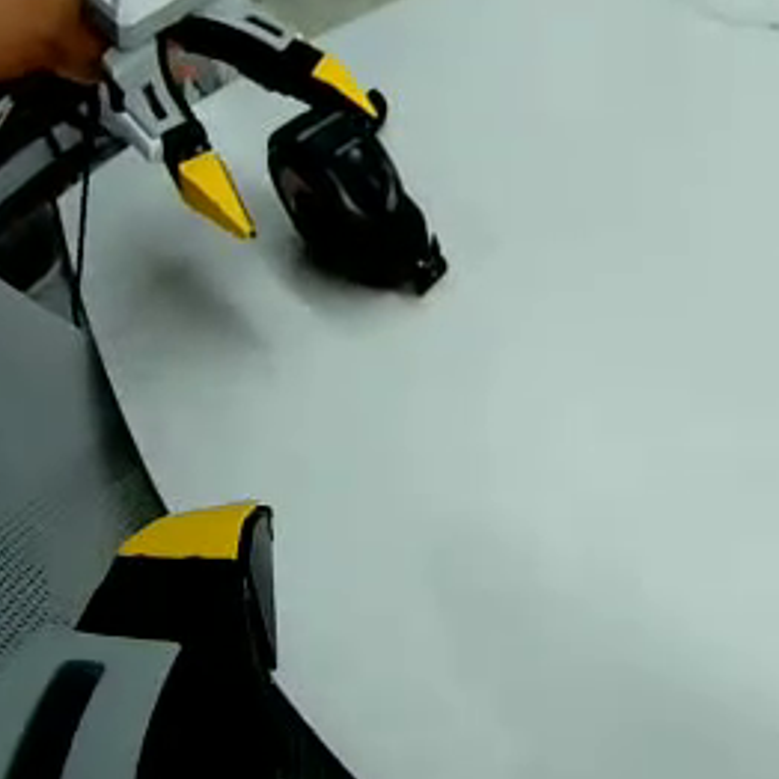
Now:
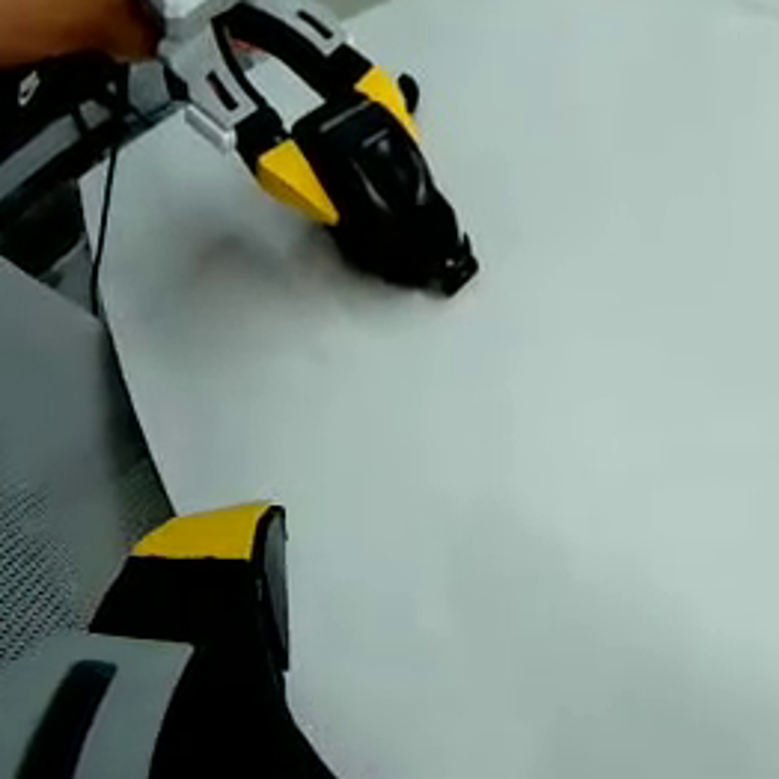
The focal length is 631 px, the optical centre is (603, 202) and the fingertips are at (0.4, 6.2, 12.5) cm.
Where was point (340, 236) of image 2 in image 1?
[310, 243]
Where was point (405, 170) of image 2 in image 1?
[377, 177]
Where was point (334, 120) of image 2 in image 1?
[309, 130]
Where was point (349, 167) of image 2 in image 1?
[325, 175]
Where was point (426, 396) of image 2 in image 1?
[403, 394]
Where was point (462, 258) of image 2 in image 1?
[431, 259]
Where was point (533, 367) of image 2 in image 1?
[505, 363]
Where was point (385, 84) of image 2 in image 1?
[357, 98]
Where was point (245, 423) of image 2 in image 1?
[231, 428]
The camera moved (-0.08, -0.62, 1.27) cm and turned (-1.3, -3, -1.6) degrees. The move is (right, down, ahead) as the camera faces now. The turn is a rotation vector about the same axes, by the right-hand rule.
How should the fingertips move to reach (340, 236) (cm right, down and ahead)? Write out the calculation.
Match in image 1: (310, 243)
Lens distortion: too large to triangulate
Depth ≈ 30.9 cm
Right of the camera ≈ -13.7 cm
Down from the camera ≈ 1.8 cm
Offset = (right, down, depth) - fingertips = (-13.7, 1.8, 30.9) - (0.4, 6.2, 12.5) = (-14.1, -4.4, 18.4) cm
Would the fingertips close on that exact spot? no
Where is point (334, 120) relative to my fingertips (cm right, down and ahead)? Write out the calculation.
Match in image 1: (309, 130)
Lens distortion: too large to triangulate
Depth ≈ 27.5 cm
Right of the camera ≈ -12.6 cm
Down from the camera ≈ -3.9 cm
Offset = (right, down, depth) - fingertips = (-12.6, -3.9, 27.5) - (0.4, 6.2, 12.5) = (-13.0, -10.1, 15.0) cm
Would the fingertips close on that exact spot? no
